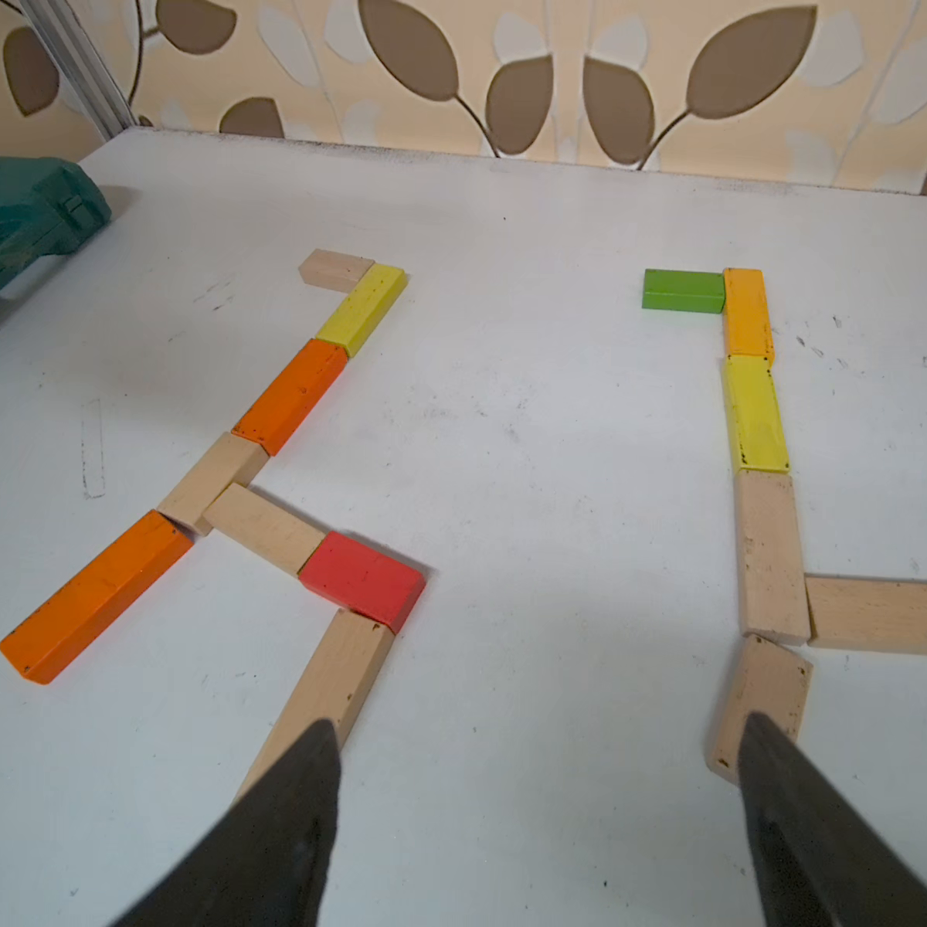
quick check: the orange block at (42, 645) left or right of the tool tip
left
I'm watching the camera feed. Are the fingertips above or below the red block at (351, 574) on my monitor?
below
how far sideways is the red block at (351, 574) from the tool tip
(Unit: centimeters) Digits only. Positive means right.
-9.5
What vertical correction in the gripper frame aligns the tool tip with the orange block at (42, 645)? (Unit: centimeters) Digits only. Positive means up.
-11.6
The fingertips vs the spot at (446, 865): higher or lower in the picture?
higher
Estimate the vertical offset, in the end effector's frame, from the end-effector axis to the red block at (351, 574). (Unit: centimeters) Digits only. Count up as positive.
-9.3
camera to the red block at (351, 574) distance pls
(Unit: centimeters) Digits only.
28.4
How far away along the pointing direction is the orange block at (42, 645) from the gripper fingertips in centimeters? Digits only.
13.7
